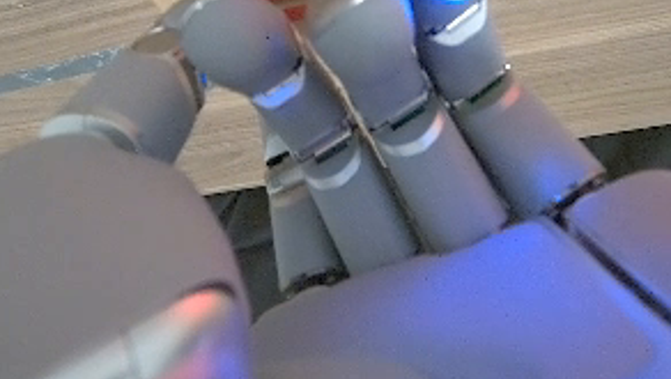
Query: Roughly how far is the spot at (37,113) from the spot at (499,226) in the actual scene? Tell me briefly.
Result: About 12.7 in.
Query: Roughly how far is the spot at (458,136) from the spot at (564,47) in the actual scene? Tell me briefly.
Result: About 10.3 in.
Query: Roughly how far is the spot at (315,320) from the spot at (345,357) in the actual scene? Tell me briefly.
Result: About 0.4 in.
